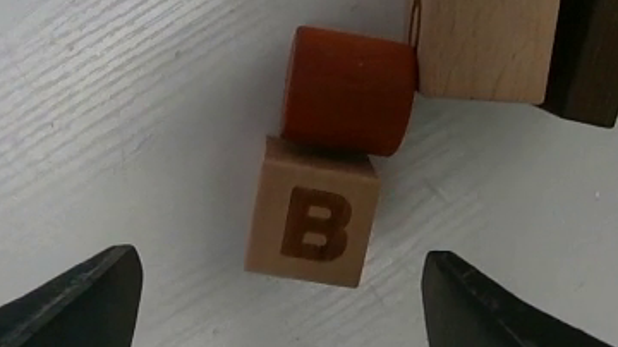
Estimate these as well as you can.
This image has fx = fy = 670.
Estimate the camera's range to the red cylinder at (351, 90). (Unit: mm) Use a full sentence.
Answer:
Looking through the camera, the red cylinder at (351, 90) is about 158 mm away.
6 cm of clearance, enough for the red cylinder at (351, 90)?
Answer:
yes
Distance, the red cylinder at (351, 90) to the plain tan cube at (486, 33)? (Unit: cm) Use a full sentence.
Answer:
Between the red cylinder at (351, 90) and the plain tan cube at (486, 33), the distance is 3.4 cm.
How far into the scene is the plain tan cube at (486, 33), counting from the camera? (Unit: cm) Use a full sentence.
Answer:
From the viewpoint of this photo, the plain tan cube at (486, 33) is 15.3 cm away.
